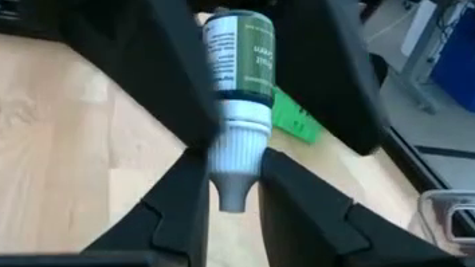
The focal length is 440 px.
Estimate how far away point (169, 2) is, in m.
0.114
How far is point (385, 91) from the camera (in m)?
2.714
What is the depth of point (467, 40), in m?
2.752
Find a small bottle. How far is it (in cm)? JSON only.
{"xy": [236, 95], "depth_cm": 10.8}
